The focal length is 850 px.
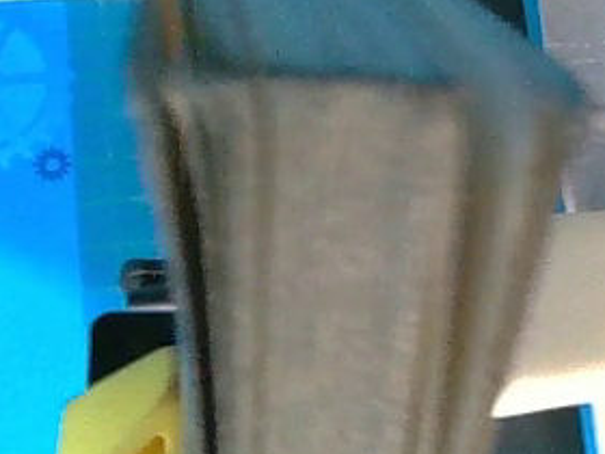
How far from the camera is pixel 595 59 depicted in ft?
1.883

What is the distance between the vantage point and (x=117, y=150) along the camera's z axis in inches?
30.32

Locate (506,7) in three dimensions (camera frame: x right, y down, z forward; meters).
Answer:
(0.188, -0.202, 0.762)

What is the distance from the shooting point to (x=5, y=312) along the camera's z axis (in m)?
0.748

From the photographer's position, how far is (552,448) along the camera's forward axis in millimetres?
726

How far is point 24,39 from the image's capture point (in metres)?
0.787

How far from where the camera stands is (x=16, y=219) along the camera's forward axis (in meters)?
0.761

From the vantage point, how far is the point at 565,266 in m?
0.509

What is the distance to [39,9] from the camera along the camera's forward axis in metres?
0.792

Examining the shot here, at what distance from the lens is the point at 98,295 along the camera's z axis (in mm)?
751
